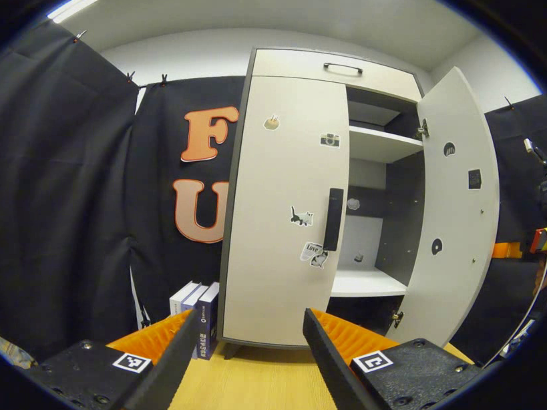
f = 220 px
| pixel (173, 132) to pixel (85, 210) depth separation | 31.5 centimeters |
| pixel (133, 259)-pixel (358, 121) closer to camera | Pixel (358, 121) |
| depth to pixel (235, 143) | 47.7 centimeters |
